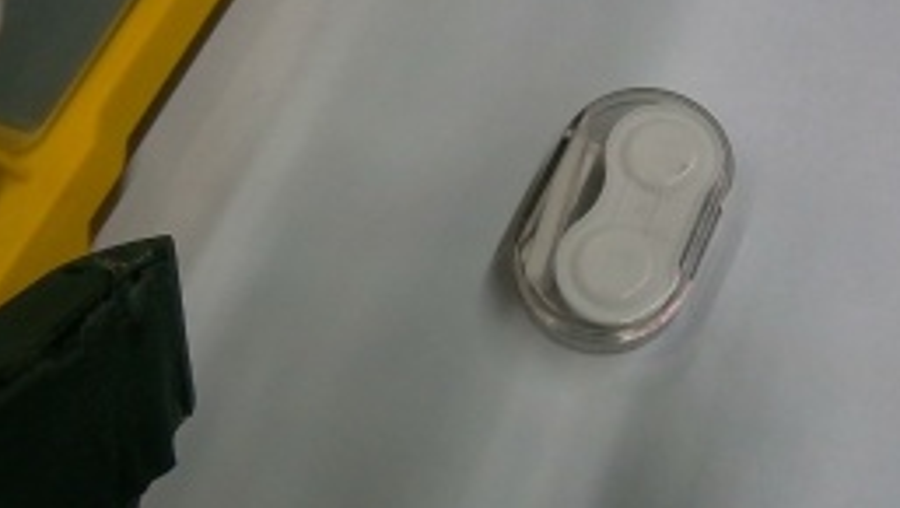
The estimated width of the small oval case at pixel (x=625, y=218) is 0.040 metres.
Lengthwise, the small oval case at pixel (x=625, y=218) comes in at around 0.064 metres.
